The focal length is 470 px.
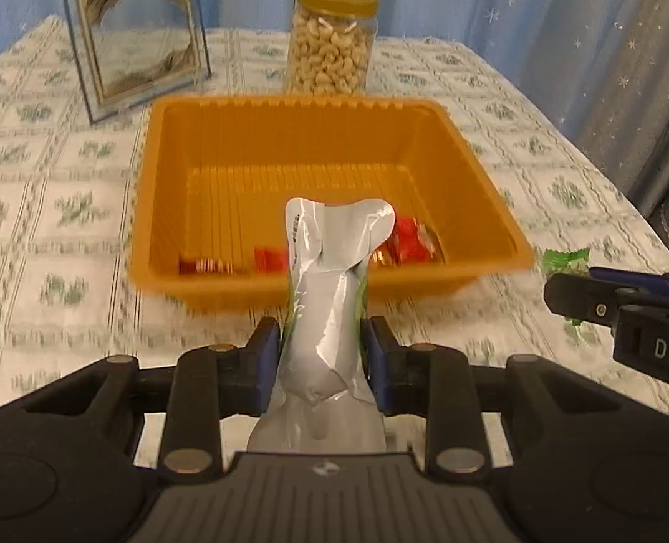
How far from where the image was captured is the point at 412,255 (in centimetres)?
34.3

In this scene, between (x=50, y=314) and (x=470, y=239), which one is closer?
(x=50, y=314)

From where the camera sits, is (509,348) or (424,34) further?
(424,34)

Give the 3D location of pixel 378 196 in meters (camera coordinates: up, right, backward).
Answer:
(0.069, 0.041, -0.423)

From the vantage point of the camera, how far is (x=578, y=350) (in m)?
0.338

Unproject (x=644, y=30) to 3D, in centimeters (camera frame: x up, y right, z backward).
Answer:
(61.6, 84.6, -91.7)

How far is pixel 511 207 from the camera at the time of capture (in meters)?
0.450

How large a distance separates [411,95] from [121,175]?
0.383 metres

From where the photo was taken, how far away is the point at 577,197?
0.478 m

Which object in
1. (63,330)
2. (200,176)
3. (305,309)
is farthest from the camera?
(200,176)

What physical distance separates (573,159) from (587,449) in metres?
0.561

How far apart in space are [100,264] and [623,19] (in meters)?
1.228

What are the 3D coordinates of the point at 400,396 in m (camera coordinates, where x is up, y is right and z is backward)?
(-0.028, 0.015, -0.100)

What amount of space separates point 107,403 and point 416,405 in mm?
64

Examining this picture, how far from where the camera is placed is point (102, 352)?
27.7 cm

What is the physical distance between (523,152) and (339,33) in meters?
0.261

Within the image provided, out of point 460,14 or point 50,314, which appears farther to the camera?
point 460,14

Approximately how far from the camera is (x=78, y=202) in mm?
356

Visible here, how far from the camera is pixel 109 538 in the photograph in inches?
1.79

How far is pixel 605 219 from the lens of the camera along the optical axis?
1.518 ft

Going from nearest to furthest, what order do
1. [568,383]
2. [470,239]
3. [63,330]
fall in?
[568,383], [63,330], [470,239]

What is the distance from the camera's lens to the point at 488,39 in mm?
872

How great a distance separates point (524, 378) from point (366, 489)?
46 millimetres
